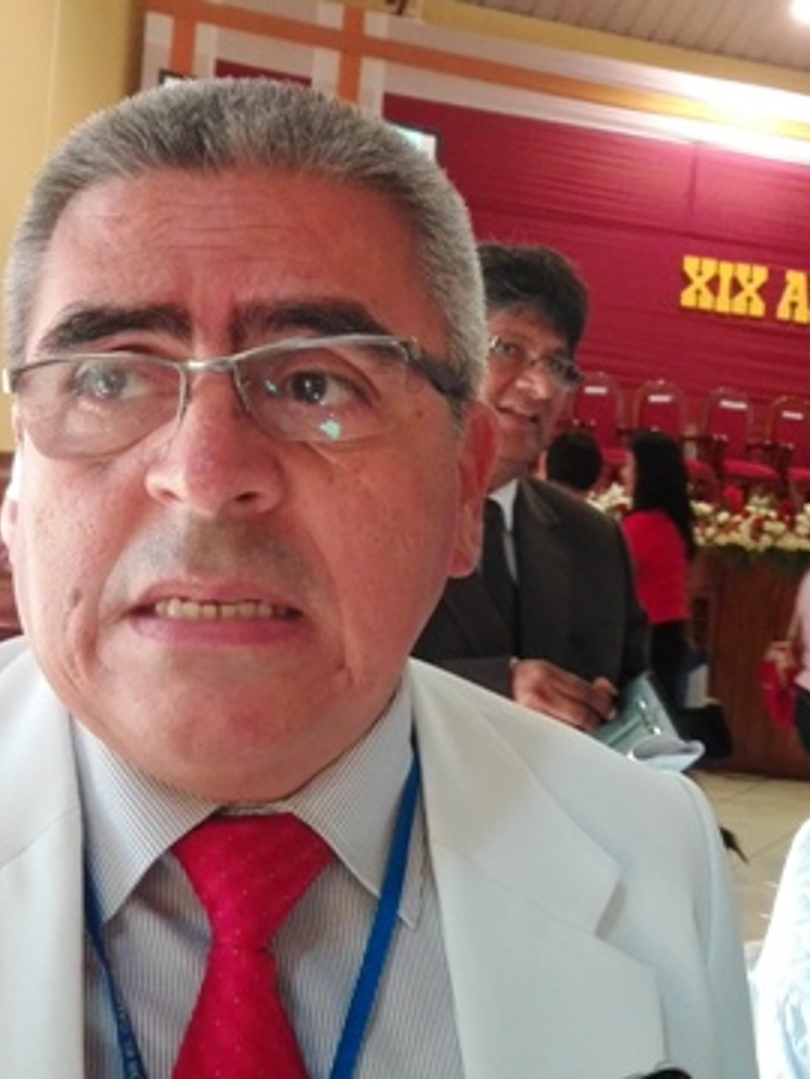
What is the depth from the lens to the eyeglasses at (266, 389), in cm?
49.5
